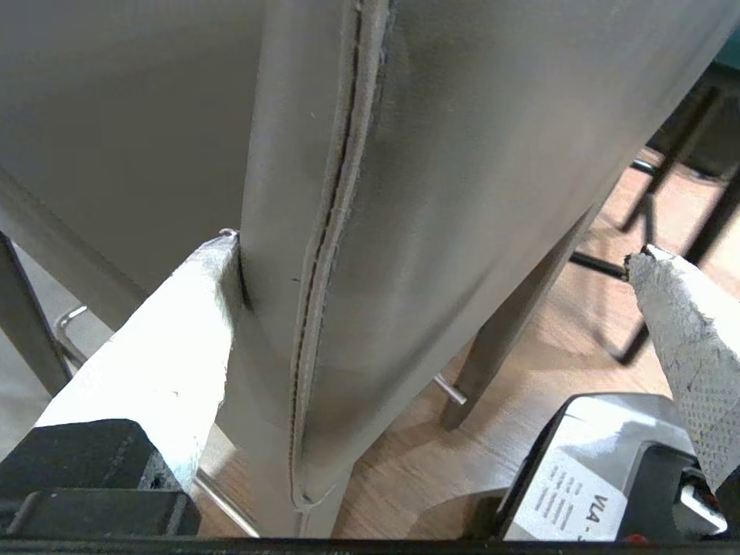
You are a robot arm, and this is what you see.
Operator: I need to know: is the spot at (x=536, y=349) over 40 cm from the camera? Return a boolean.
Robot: True
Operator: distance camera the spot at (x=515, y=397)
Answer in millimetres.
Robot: Close to 881 mm.
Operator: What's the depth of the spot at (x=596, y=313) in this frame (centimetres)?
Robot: That's 105.8 cm.
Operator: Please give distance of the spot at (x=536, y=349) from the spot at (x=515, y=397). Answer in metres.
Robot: approx 0.128 m
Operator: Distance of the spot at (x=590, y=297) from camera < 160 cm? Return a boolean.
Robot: True
